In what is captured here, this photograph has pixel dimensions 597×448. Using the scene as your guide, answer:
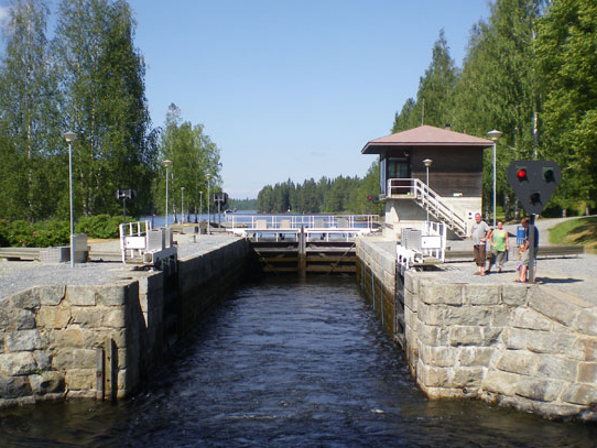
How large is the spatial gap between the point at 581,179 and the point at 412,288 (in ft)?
81.0

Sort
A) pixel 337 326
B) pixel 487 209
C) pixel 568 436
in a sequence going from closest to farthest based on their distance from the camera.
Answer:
pixel 568 436, pixel 337 326, pixel 487 209

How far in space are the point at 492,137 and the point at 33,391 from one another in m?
14.6

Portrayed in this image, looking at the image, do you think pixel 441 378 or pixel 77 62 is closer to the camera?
pixel 441 378

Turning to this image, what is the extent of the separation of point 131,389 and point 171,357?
3501mm

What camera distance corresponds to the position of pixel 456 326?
11250 mm

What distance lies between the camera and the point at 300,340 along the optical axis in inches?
673

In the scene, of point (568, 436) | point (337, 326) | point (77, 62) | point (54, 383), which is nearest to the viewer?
point (568, 436)

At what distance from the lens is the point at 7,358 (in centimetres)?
1081

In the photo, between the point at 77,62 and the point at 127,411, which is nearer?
the point at 127,411

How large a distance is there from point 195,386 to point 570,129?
25.3 meters

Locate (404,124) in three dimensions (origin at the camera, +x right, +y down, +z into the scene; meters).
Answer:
(11.30, -10.49, 62.16)

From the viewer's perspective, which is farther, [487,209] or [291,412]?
[487,209]

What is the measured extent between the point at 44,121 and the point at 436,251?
88.7 feet

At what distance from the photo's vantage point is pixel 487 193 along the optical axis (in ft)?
146

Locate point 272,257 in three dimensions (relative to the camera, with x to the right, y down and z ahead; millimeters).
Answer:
(-1519, 1975, 34887)

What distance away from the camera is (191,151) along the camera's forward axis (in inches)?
2488

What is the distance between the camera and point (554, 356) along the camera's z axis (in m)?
10.3

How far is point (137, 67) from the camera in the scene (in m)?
38.4

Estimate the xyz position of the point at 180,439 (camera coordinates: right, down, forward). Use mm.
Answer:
(-1948, 3563, 9642)

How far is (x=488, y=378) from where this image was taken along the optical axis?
11.2 m

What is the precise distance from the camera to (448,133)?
3458 cm

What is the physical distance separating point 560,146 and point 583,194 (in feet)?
25.2
